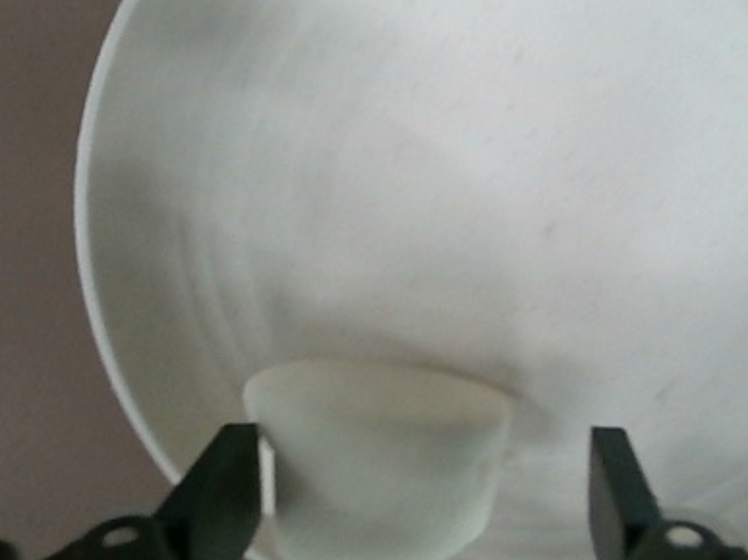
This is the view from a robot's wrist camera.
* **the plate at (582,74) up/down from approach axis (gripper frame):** 9.0 centimeters up
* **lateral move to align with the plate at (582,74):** 3.5 centimeters to the right
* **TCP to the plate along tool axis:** 0.7 centimeters
